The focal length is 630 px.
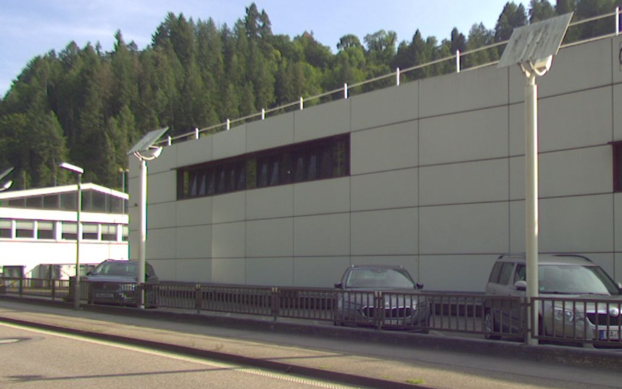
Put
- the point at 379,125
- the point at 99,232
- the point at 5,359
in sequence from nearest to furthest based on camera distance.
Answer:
the point at 5,359 → the point at 379,125 → the point at 99,232

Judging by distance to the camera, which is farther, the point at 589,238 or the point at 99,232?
the point at 99,232

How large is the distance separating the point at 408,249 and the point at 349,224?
2787 mm

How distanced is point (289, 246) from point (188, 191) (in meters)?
8.40

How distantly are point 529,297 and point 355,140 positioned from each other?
12.7 meters

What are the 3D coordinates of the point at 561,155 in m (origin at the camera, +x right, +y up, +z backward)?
(6.58, 1.02, -15.93)

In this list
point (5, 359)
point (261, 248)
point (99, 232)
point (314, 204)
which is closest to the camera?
point (5, 359)

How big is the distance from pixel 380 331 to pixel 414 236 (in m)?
8.04

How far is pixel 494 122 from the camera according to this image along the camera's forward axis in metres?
17.6

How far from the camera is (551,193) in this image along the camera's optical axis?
16091mm

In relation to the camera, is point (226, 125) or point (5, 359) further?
point (226, 125)

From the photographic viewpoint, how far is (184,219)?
29959mm

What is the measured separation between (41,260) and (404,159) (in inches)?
1225

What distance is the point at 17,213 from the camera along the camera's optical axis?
4231 centimetres

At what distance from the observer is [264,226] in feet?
81.3

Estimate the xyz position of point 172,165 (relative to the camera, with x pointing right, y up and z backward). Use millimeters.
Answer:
(-6390, 1292, -31067)

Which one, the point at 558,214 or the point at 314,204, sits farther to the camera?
the point at 314,204

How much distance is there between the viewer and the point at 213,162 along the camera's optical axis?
2833 centimetres

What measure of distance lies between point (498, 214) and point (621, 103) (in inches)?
171

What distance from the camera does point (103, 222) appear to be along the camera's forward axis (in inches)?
1797

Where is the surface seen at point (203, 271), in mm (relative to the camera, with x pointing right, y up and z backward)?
(-4648, -3338, -28478)

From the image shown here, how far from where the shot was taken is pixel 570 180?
1571cm

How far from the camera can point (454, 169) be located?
18.3m
